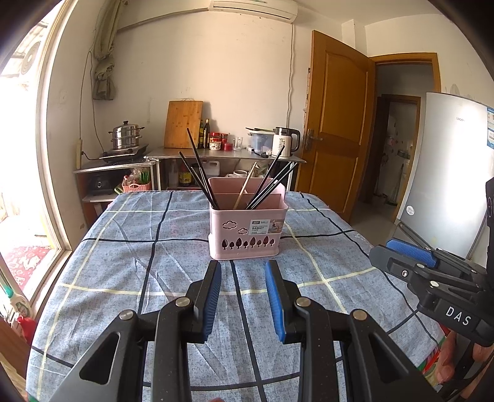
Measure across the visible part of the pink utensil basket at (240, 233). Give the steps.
Actual size ≈ 14.1 cm
Edges: (210, 218), (284, 219)
Size in the image = sqrt((284 - 210)^2 + (219 - 218)^2) = 74 px
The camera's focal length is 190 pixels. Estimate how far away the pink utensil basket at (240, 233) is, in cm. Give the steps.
Distance = focal length * actual size / size in the image = 190 * 14.1 / 74 = 36.2 cm
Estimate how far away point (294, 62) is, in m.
1.363
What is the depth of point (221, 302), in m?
0.278
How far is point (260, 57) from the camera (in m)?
1.312
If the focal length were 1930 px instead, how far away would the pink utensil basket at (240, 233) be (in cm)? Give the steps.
Distance = focal length * actual size / size in the image = 1930 * 14.1 / 74 = 367.7 cm
